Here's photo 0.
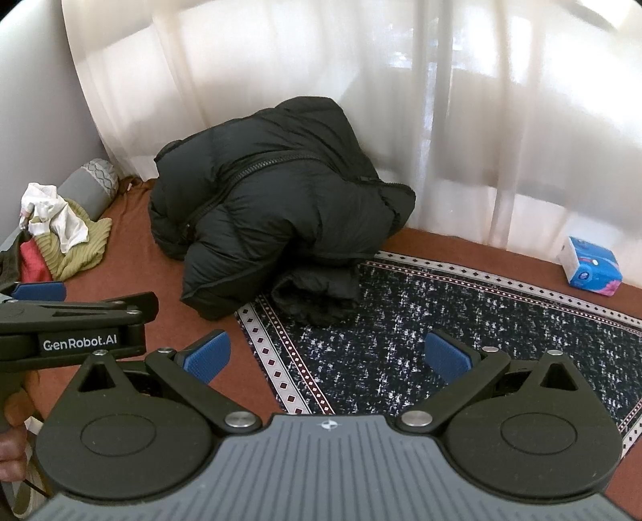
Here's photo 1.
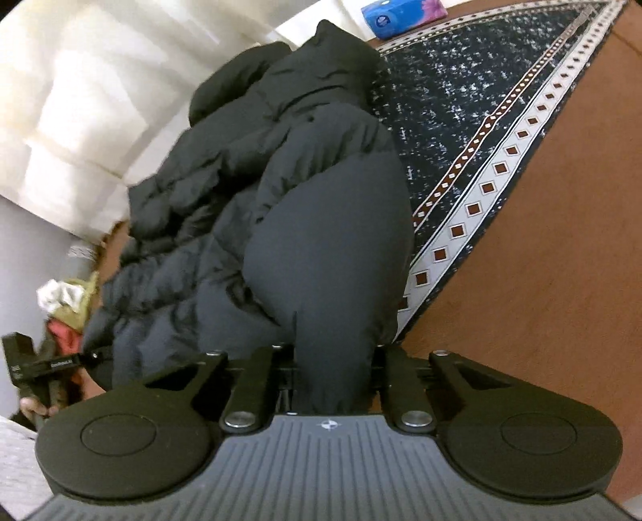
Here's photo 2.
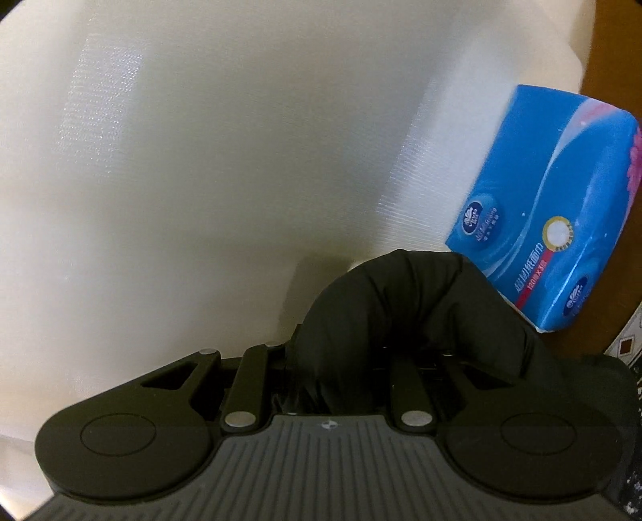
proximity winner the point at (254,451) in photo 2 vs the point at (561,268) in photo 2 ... the point at (254,451) in photo 2
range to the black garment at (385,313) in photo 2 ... 8.7 cm
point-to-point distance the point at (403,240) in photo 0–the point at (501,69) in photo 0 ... 35.8 cm
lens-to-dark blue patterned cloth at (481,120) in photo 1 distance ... 20.4 cm
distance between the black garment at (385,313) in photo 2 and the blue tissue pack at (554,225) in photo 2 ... 9.4 cm
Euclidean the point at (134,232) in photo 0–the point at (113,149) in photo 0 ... 37.5 cm
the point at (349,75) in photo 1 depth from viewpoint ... 26.1 cm
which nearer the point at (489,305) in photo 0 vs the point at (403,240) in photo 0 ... the point at (489,305) in photo 0
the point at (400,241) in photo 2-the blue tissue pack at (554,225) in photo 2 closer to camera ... the blue tissue pack at (554,225) in photo 2
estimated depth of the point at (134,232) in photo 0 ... 61.0 cm
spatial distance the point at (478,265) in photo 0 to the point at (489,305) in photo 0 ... 9.4 cm
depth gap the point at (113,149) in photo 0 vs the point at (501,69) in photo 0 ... 39.9 cm
